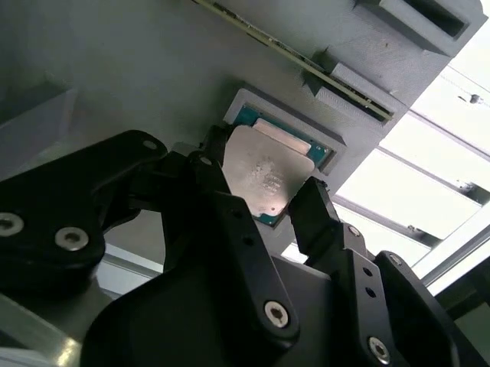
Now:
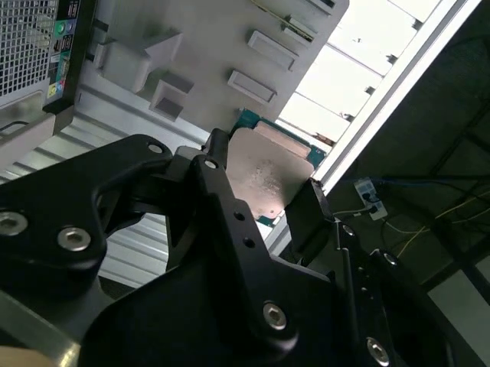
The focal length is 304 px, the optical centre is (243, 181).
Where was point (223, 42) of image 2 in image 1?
[168, 108]
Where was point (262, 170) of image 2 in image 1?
moved
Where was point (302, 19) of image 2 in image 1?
[355, 59]
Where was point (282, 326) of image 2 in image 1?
on the gripper
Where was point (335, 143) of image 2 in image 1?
hidden
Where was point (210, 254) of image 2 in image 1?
on the gripper
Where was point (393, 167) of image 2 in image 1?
hidden
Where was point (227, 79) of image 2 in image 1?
hidden
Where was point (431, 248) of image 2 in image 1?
hidden
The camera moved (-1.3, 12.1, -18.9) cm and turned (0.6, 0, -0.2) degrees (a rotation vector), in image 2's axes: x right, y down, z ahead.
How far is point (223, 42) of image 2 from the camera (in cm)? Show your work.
In image 1: (168, 108)
Lens distortion: small
Without the rotation = (168, 108) rotated by (-0.6, 0, 0.2) degrees = (168, 111)
Parallax in y = 111 - 42 = 69 px
Pixels from centre = 111 - 181 = -70 px
Depth = (focal length · move down - pixels from centre · move ahead) / parallax = (304 · 12.1 - (-70) · (-18.9)) / 69 = (3678.4 - 1323) / 69 = 2355.4 / 69 = 34.1 cm
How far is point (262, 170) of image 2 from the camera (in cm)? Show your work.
In image 1: it moved, so can't triangulate
Depth ≈ 14.3 cm
